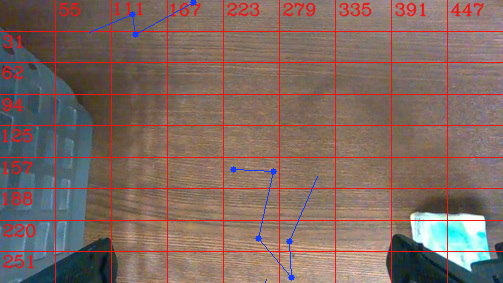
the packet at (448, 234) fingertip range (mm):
223
